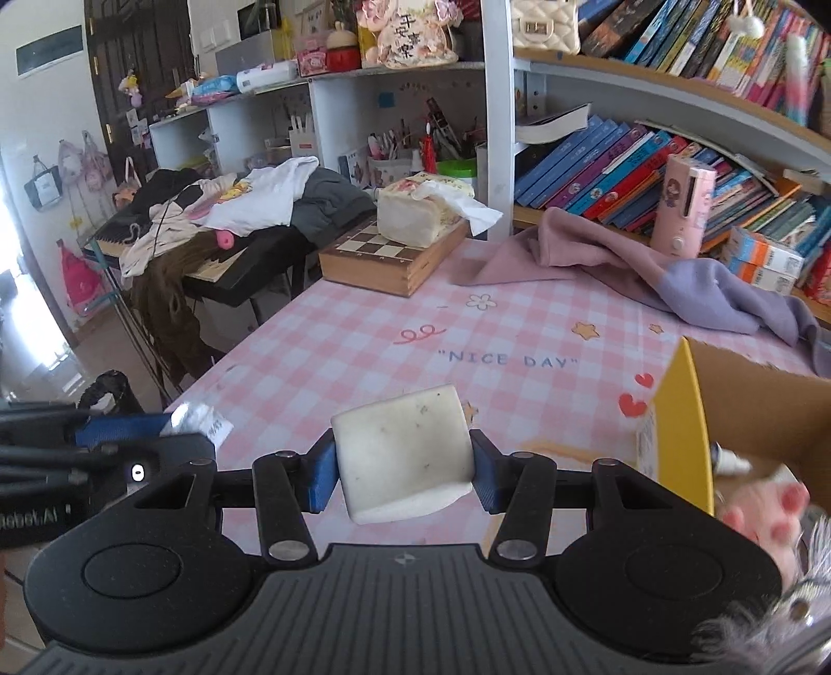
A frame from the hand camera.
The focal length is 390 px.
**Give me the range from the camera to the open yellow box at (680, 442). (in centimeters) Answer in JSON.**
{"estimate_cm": 21.1}

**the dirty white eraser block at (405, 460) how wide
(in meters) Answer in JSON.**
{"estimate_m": 0.046}

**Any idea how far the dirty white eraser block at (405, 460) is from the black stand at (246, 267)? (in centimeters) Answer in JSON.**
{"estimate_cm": 57.9}

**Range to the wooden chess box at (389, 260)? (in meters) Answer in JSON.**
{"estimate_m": 0.510}

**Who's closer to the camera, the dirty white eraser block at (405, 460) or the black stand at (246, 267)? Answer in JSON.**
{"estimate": "dirty white eraser block"}

